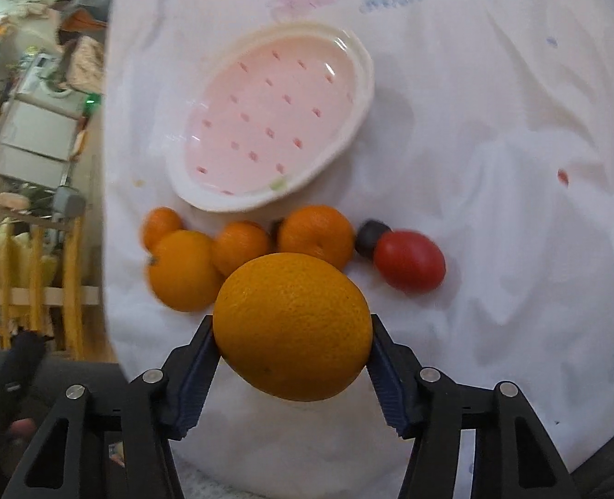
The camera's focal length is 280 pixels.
Input: depth of the point at <293, 81>
In centimeters, please.
Output: 22.3
Input: please estimate depth for the dark grape at <370, 237>
In centimeters, please.
Output: 16.1
Input: dist the empty pink bowl at <275, 122> to the dark grape at <370, 237> in centimeters?
Output: 13.5
Input: whether the empty pink bowl at <275, 122> is farther from the viewer than the red tomato at <411, 262>
(Y/N)
Output: Y
Input: What depth does the camera see the point at <418, 139> at in centimeters?
Output: 16.3
Input: which one is more distant the point at <394, 470> or the point at <168, 299>
Output: point at <168, 299>
Input: how far is it the red tomato at <411, 262> to the point at <396, 268>
In centimeters, please.
Output: 0.8
